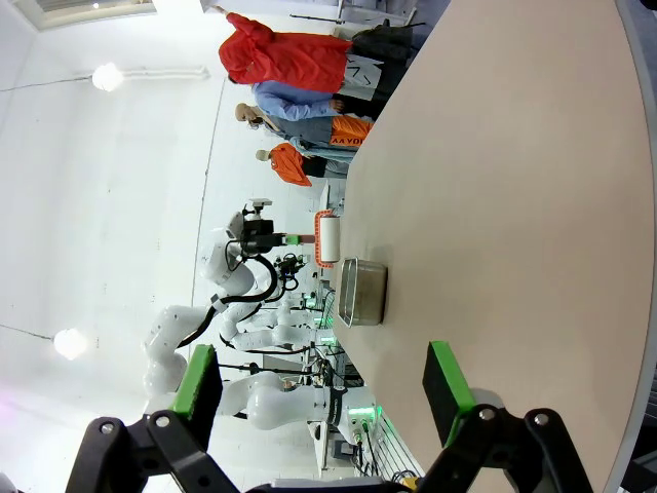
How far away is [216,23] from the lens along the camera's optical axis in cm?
351.8

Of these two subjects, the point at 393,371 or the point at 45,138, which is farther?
the point at 45,138

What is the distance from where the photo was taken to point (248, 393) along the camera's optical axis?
3.375 ft

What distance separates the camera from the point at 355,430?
103.6 centimetres

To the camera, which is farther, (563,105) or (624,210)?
(563,105)

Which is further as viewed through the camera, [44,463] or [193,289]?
[193,289]

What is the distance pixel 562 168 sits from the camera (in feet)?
0.705

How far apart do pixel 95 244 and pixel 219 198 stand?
1.739 meters

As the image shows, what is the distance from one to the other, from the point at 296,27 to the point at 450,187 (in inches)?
135.85

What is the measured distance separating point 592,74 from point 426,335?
335 mm

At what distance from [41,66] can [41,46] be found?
0.337 m

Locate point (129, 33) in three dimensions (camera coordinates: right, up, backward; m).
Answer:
(-2.356, 2.589, -3.408)

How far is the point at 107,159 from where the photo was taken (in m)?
4.079

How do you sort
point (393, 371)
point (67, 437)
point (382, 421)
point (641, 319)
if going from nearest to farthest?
point (641, 319) → point (393, 371) → point (382, 421) → point (67, 437)

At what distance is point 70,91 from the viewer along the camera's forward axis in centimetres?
377.2

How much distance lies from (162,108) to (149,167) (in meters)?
0.834

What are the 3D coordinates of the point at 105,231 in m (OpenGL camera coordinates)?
(-2.819, 0.269, -4.099)

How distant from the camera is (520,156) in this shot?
0.267m

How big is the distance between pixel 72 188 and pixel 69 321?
167.9 centimetres

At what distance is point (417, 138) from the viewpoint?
0.544 m

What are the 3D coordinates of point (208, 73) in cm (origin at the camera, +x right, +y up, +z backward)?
(-163.3, 242.8, -446.7)

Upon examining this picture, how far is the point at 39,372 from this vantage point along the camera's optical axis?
11.713ft

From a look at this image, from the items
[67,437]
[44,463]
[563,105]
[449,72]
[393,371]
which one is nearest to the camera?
[563,105]
